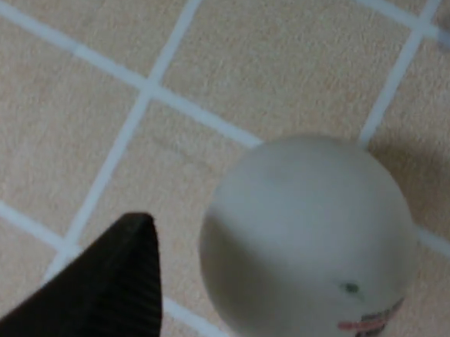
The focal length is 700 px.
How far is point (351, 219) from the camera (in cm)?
11.6
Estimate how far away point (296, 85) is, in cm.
15.4
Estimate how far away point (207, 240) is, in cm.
12.4
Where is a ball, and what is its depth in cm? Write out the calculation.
Location: (307, 235)
Opposite edges: (199, 240), (416, 240)
Apparent size = 416 - 199 = 217 px
Actual size ≈ 3.8 cm
Distance from the camera = focal length × actual size / apparent size = 700 × 3.8 / 217 = 12.3 cm
